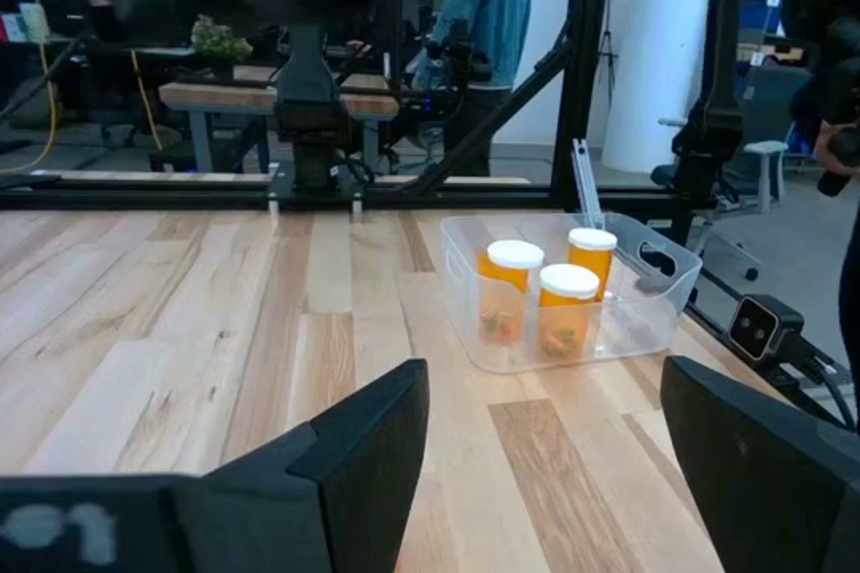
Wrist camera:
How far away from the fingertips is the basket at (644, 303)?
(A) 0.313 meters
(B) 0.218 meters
A
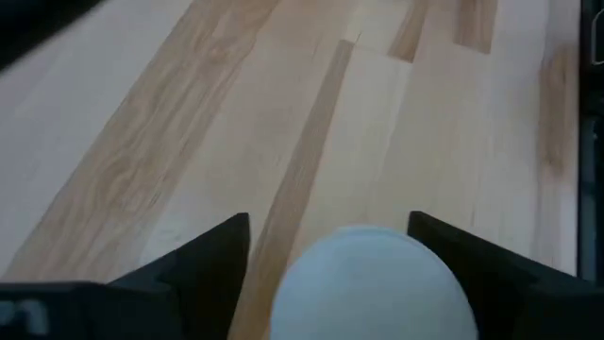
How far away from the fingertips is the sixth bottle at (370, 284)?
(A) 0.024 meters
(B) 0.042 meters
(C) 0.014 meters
B
